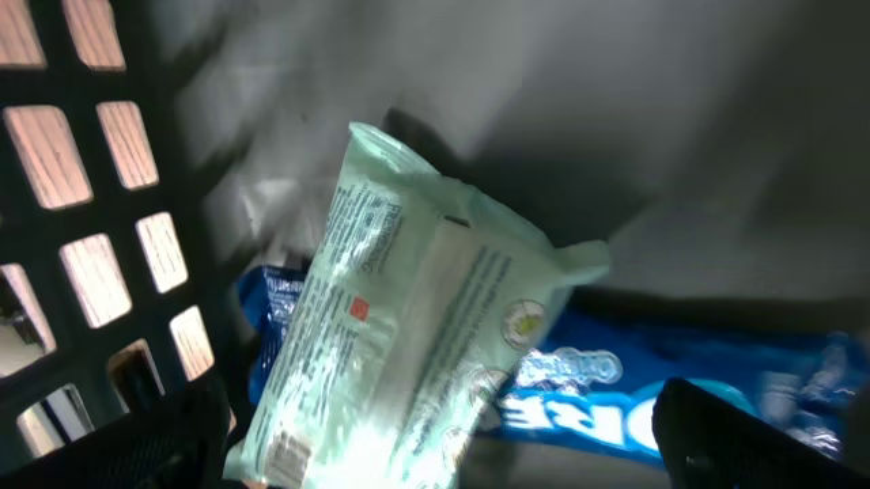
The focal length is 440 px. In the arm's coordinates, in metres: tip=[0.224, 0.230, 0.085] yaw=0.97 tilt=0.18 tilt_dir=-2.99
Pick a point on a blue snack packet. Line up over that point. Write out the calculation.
Blue snack packet: pixel (575, 401)
Going straight down, the gripper lands at: (445, 342)
Error right in the image: about 0.040 m
Error up in the image: about -0.030 m
Image right, in the arm's axes = (cos(yaw), sin(yaw)) = (cos(0.97), sin(0.97)) = (0.565, 0.825)
Image up, in the arm's axes = (-sin(yaw), cos(yaw)) = (-0.825, 0.565)
Move = error right * image right + error up * image up = 0.040 * (0.565, 0.825) + (-0.030) * (-0.825, 0.565) = (0.047, 0.016) m
Goal = tip + move = (0.224, 0.230) + (0.047, 0.016) = (0.271, 0.246) m
Distance to move = sqrt(0.047^2 + 0.016^2) = 0.050 m
Already lined up (within 0.02 m)? 0.050 >= 0.02, so no
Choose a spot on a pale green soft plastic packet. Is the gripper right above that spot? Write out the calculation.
Pale green soft plastic packet: pixel (439, 283)
Going straight down, the gripper lands at: (445, 342)
Error right in the image: about -0.002 m
Error up in the image: about 0.016 m
Image right, in the arm's axes = (cos(yaw), sin(yaw)) = (cos(0.97), sin(0.97)) = (0.565, 0.825)
Image up, in the arm's axes = (-sin(yaw), cos(yaw)) = (-0.825, 0.565)
Move = error right * image right + error up * image up = -0.002 * (0.565, 0.825) + 0.016 * (-0.825, 0.565) = (-0.014, 0.007) m
Goal = tip + move = (0.224, 0.230) + (-0.014, 0.007) = (0.210, 0.237) m
Distance to move = sqrt((-0.014)^2 + 0.007^2) = 0.016 m
Lined up (within 0.02 m)? 0.016 < 0.02, so yes
